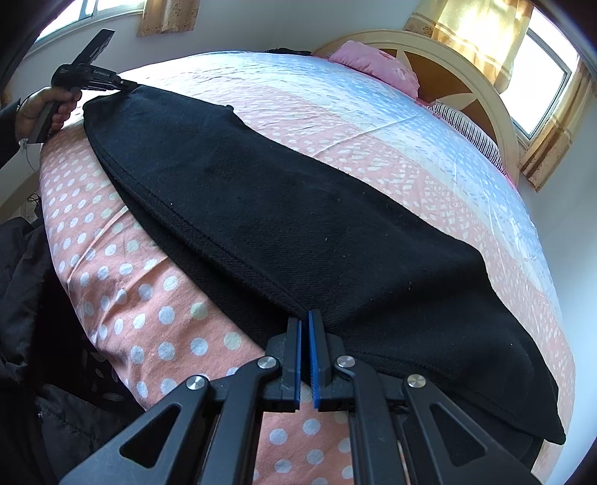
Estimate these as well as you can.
Input: At what distance from the camera does pixel (142, 241) appear? In centimeters, please. Roughly is fine. Say it as you would aloud.
Output: Thirteen centimetres
Input: does pixel (303, 423) exceed 7.1 centimetres in distance from the camera
Answer yes or no.
Output: Yes
Input: Which is the closer of the two, pixel (389, 258) or pixel (216, 85)?
Output: Pixel (389, 258)
Input: Depth of pixel (362, 274) from the viewer? In centimeters, please. Roughly is fine. Say it as you would aloud.
Output: Fourteen centimetres
Input: Quick one: depth of pixel (430, 190)? In centimeters, please. Roughly is fine. Say it as you would aloud.
Output: Twenty-nine centimetres
Input: Pixel (253, 231): more than 7.6 centimetres from the lens or not? Answer yes or no.
Output: Yes
